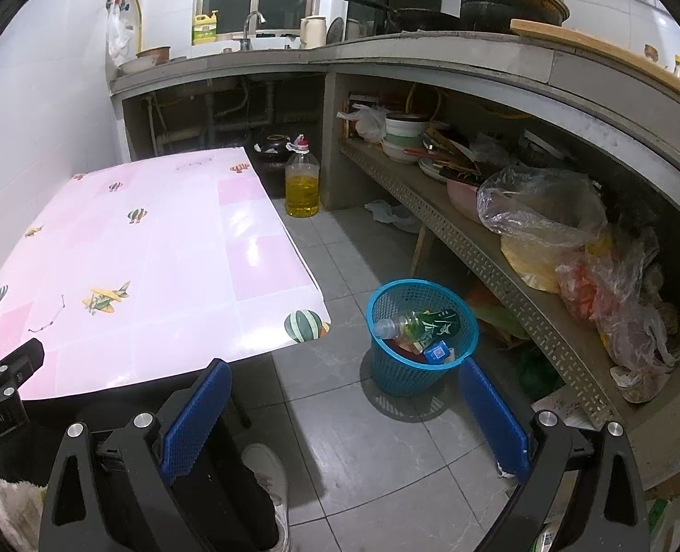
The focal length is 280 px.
How far away does the spot at x=353, y=234 sit from the point where this was shot in cm? Number only.
120.4
am i right that the spot at x=333, y=216 is further from camera than the spot at x=561, y=322
Write 1 for yes and 0 for no.
1
Is the spot at x=143, y=88 less than 200 cm from the camera? Write 1 for yes and 0 for no.
1
Say the depth of the spot at x=230, y=410. Report lengths in cm. Number only.
60.1
